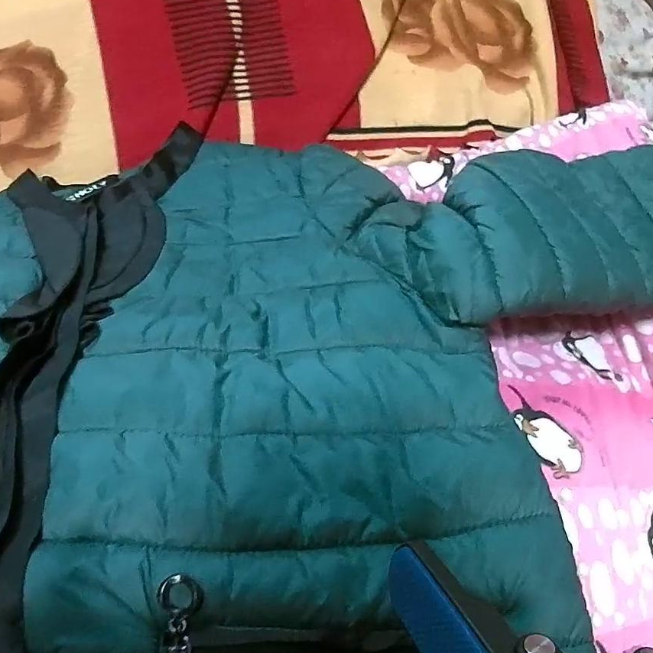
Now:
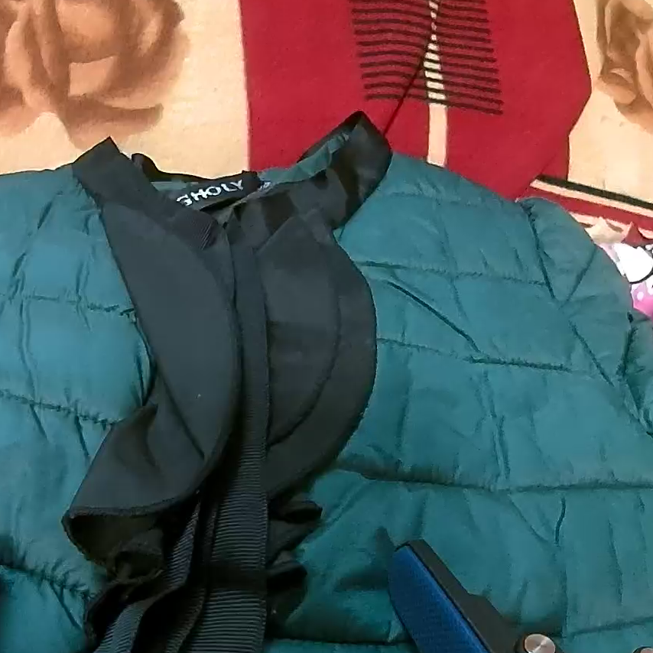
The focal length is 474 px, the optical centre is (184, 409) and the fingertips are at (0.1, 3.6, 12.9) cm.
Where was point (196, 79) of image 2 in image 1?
[79, 120]
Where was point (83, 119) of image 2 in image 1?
[11, 159]
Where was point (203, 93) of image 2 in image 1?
[84, 129]
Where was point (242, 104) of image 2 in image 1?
[110, 132]
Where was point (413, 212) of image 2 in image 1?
[209, 175]
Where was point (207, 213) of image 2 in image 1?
[83, 203]
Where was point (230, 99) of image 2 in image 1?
[102, 130]
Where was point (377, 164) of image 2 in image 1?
[190, 152]
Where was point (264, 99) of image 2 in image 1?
[123, 125]
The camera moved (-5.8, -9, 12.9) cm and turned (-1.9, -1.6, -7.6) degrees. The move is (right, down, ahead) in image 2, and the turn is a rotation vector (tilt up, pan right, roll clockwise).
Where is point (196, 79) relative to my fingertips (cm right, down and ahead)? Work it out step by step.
In image 1: (79, 120)
Lens distortion: too large to triangulate
Depth ≈ 24.1 cm
Right of the camera ≈ 0.7 cm
Down from the camera ≈ -20.5 cm
From the fingertips = (right, down, depth) − fingertips = (0.7, -20.5, 24.1) − (0.1, 3.6, 12.9) = (0.6, -24.1, 11.2) cm
If I closed now, would that point be between the fingertips? no
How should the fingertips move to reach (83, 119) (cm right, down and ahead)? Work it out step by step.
In image 1: (11, 159)
Lens distortion: too large to triangulate
Depth ≈ 26.0 cm
Right of the camera ≈ -6.5 cm
Down from the camera ≈ -18.8 cm
From the fingertips = (right, down, depth) − fingertips = (-6.5, -18.8, 26.0) − (0.1, 3.6, 12.9) = (-6.6, -22.4, 13.1) cm
If I closed now, would that point be between the fingertips? no
